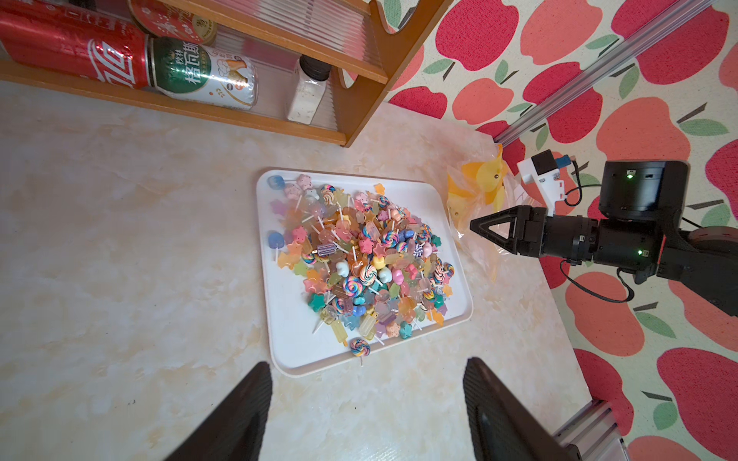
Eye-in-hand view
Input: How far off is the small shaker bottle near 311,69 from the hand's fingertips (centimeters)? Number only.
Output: 36
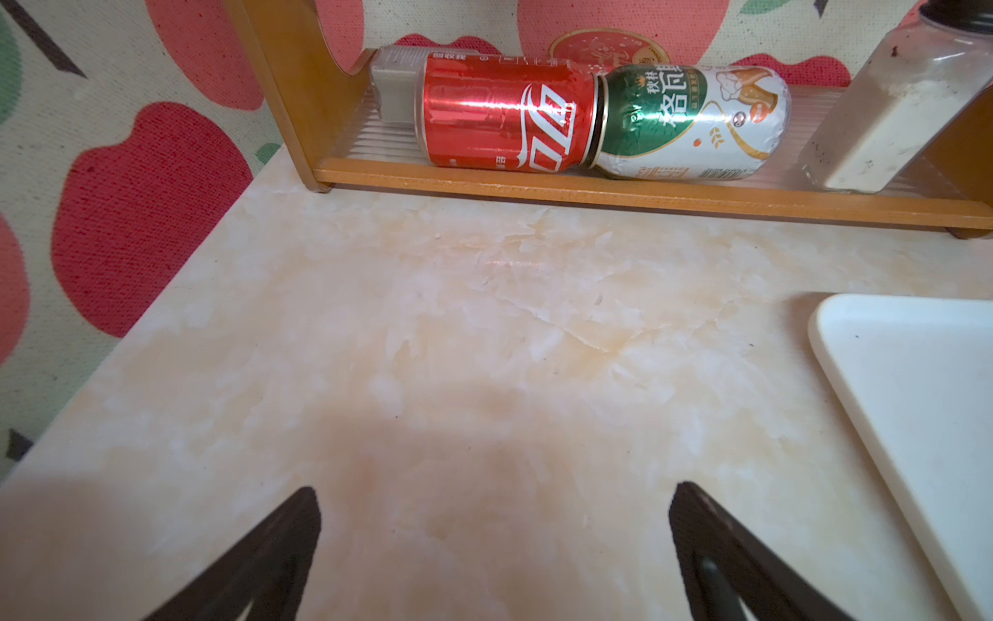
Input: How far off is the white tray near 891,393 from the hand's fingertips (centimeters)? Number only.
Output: 22
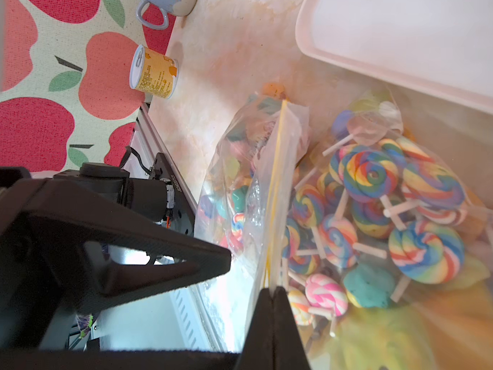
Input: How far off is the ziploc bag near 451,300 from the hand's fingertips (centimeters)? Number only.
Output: 8
